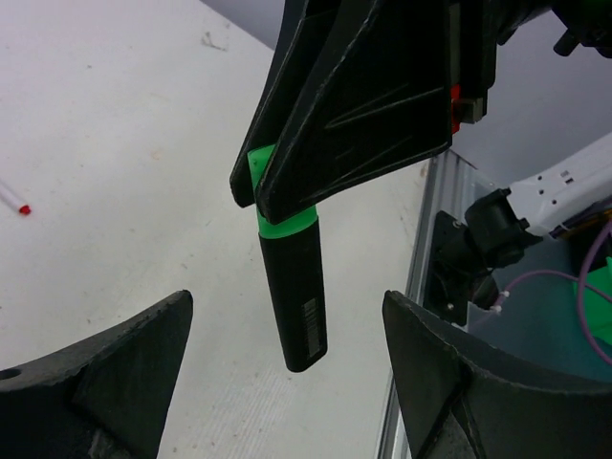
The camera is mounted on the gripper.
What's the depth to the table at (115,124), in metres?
It's about 0.446 m away.
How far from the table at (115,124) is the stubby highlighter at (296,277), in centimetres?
Estimated: 40.1 cm.
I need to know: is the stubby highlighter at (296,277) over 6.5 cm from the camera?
Yes
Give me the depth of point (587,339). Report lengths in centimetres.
About 65.2 cm.
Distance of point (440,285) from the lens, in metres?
0.543 m, roughly.
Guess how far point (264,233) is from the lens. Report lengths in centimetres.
The camera is 14.4 cm from point (264,233).
